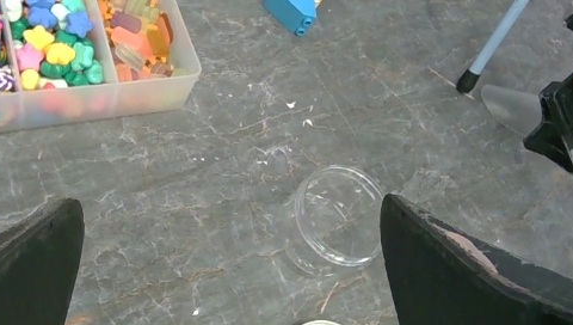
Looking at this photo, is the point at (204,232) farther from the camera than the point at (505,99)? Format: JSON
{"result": false}

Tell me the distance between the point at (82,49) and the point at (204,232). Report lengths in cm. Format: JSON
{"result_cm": 18.1}

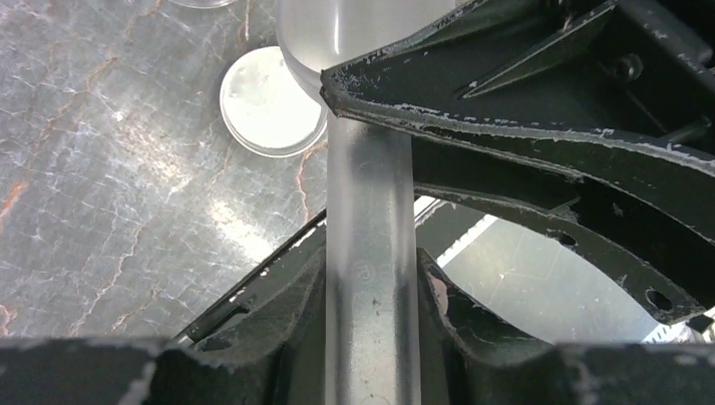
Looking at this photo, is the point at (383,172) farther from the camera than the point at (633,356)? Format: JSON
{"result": true}

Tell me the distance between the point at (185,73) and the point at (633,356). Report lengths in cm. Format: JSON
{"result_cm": 34.6}

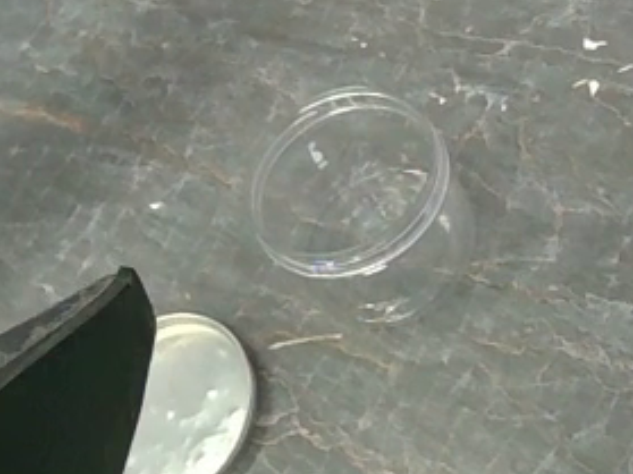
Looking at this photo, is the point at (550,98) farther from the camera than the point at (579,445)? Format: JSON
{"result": true}

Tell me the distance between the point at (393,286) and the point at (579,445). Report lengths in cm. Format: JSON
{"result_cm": 10.2}

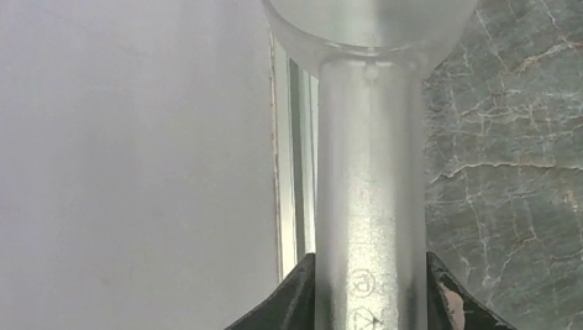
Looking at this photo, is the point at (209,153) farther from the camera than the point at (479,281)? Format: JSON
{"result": true}

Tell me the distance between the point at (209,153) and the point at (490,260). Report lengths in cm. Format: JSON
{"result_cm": 13.7}

